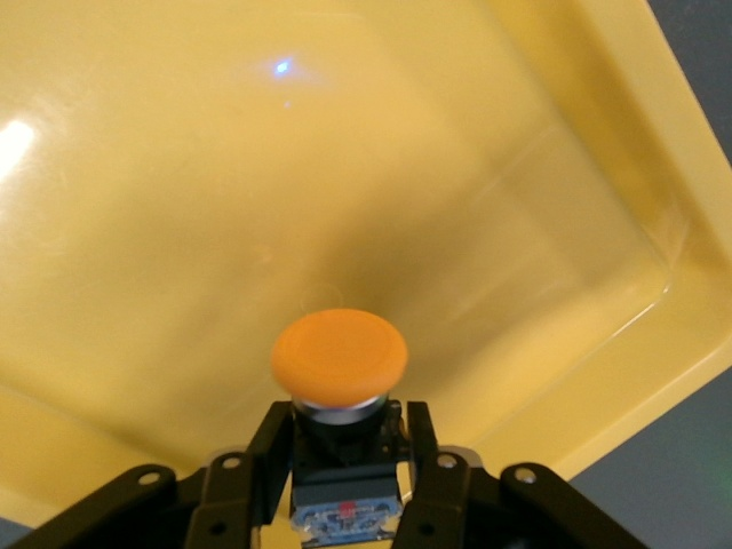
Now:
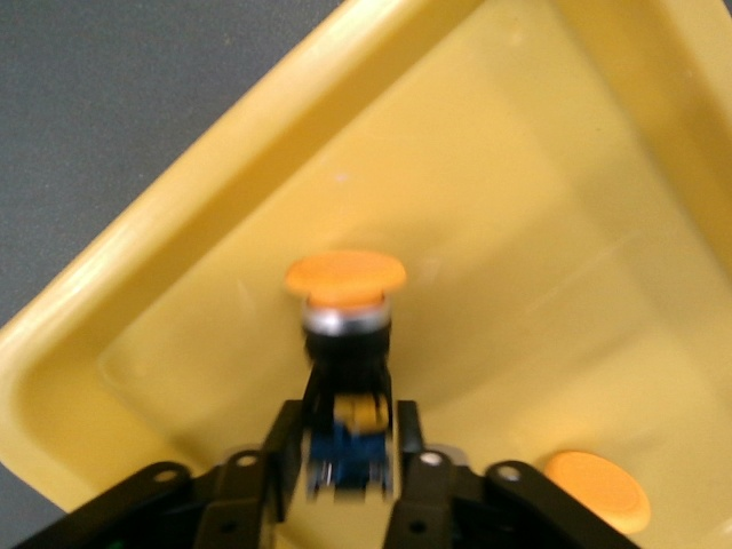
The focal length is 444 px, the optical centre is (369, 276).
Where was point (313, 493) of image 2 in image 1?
moved
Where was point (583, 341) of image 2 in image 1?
[316, 118]
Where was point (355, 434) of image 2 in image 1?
moved
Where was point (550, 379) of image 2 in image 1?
[285, 174]
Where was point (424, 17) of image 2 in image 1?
out of view
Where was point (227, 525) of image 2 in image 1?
on the gripper
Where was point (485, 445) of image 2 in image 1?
[227, 267]
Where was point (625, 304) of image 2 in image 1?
[359, 60]
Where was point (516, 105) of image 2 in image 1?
out of view
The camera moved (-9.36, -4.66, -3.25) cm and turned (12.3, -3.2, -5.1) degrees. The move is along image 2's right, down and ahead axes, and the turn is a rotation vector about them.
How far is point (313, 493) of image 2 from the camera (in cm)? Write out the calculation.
Match in image 1: it moved, so can't triangulate
Depth by eye ≈ 14.7 cm
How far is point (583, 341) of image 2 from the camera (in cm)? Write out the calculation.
Match in image 1: (316, 118)
Lens distortion: small
Without the rotation = (316, 118) rotated by (-12.3, 3.2, 5.1) degrees = (352, 217)
Shift in x = 352 − 583 = -231 px
Pixels from centre = 352 − 369 = -17 px
Depth = (focal length × move right − pixels from centre × move ahead) / shift = (444 × (-9.36) − (-17) × (-3.25)) / (-231) = (-4155.84 − 55.25) / (-231) = -4211.09 / (-231) = 18.2 cm
